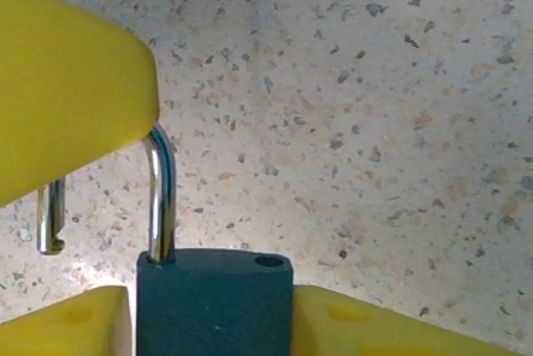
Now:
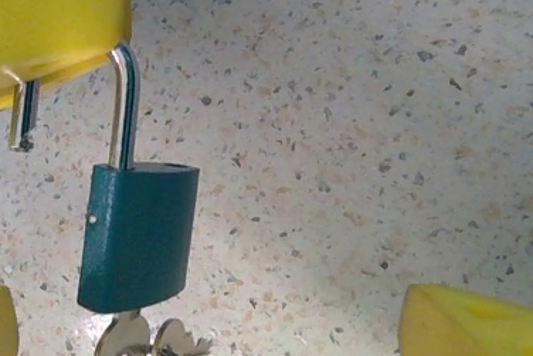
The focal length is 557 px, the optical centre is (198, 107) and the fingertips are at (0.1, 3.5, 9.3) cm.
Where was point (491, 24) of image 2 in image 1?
out of view
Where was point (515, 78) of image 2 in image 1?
[478, 30]
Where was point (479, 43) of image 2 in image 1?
out of view
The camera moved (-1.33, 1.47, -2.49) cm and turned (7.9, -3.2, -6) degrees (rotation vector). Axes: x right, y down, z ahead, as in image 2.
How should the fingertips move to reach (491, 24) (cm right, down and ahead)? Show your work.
Match in image 1: out of view, so can't triangulate
Estimated depth ≈ 15.6 cm
Right of the camera = (x − centre x) × depth / focal length = (491 − 198) × 15.6 / 557 = 8.2 cm
Down from the camera = (y − centre y) × depth / focal length = (24 − 107) × 15.6 / 557 = -2.3 cm
From the fingertips = (right, down, depth) − fingertips = (8.2, -2.3, 15.6) − (0.1, 3.5, 9.3) = (8.1, -5.8, 6.3) cm
Is that point where the fingertips would close? no
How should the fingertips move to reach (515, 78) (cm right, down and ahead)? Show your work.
Match in image 1: (478, 30)
Lens distortion: small
Without the rotation = (478, 30) rotated by (-7.9, 3.2, 6) degrees = (519, 138)
Disparity in y = 138 − 78 = 60 px
Pixels from centre = 138 − 107 = 31 px
Depth = (focal length × move down − pixels from centre × move ahead) / disparity = (557 × 1.47 − 31 × (-2.49)) / 60 = (818.79 − (-77.19)) / 60 = 895.98 / 60 = 14.9 cm
Right of the camera = (x − centre x) × depth / focal length = (515 − 198) × 14.9 / 557 = 8.5 cm
Down from the camera = (y − centre y) × depth / focal length = (78 − 107) × 14.9 / 557 = -0.8 cm
From the fingertips = (right, down, depth) − fingertips = (8.5, -0.8, 14.9) − (0.1, 3.5, 9.3) = (8.4, -4.3, 5.6) cm
Is that point where the fingertips would close? no
